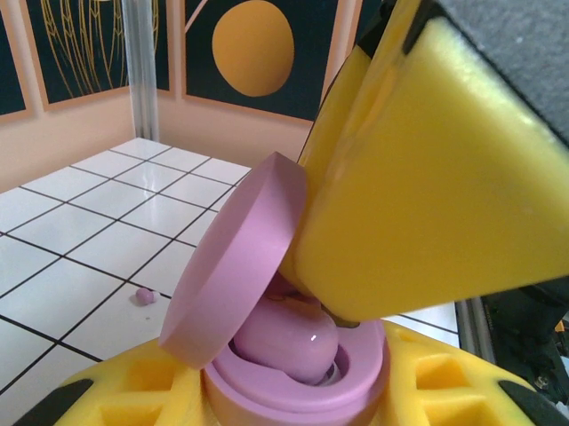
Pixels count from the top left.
- Please verify whether the lens is less than 11 centimeters from the lid at (236, 267). Write 1 for yes and 0 for no.
- 1
- Find the depth of point (254, 360).
- 6.2 centimeters
- Check which of point (259, 128) and the loose earbud at (143, 295) is farther from the camera.
- Point (259, 128)
- Point (140, 368) is how far from the camera?
- 6.7 centimeters
- What is the depth value of point (168, 373)?
- 6.7 centimeters
- I need the actual distance from the lid at (236, 267) to the loose earbud at (143, 295), not the on-screen one.
- 39.1 centimeters
